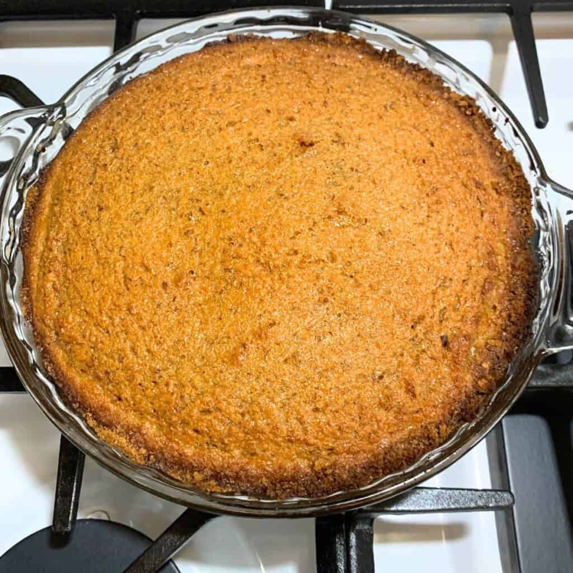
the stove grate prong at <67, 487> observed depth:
46 centimetres
